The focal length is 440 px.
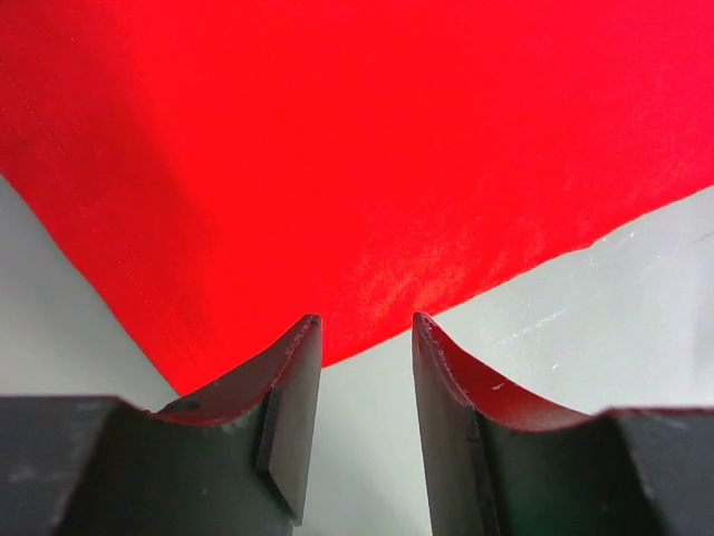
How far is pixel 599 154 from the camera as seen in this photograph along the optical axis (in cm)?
20.9

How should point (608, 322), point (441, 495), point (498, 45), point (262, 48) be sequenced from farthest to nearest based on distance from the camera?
point (608, 322)
point (498, 45)
point (262, 48)
point (441, 495)

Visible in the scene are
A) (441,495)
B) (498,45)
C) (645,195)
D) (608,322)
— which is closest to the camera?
(441,495)

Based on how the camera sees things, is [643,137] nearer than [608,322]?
Yes

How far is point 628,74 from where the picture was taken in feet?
0.63

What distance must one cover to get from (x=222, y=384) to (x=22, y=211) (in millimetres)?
125

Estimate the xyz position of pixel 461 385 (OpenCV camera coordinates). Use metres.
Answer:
(0.019, 0.023, 0.085)

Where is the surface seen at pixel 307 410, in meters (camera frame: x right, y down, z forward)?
(-0.014, 0.036, 0.112)

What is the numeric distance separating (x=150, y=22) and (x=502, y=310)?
20.6cm

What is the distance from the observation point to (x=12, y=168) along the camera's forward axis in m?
0.15

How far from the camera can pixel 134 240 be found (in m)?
0.17

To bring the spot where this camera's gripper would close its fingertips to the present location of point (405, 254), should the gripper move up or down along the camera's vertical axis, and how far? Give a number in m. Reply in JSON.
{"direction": "up", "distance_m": 0.026}

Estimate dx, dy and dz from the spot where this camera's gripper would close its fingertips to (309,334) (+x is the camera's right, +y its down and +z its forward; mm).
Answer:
(-16, -1, -28)

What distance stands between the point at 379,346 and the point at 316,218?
8.2 centimetres

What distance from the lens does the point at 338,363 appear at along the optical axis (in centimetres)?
22.8

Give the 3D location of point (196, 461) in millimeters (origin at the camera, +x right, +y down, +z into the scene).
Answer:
(-19, 22, 50)

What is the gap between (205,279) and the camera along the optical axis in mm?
185

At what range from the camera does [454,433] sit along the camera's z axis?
0.07 metres

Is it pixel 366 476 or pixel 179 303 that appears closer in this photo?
pixel 179 303

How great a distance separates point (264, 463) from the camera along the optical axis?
0.227 feet

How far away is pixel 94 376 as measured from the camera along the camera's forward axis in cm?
19.3

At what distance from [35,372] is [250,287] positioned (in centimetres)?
9.9

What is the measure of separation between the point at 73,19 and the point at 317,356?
12.9 centimetres

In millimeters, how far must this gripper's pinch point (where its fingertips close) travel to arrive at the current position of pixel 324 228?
57

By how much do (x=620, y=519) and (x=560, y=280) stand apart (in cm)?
23.1

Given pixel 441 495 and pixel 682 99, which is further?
pixel 682 99

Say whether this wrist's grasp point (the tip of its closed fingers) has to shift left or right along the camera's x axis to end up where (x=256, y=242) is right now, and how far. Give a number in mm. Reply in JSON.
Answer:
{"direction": "left", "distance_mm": 46}
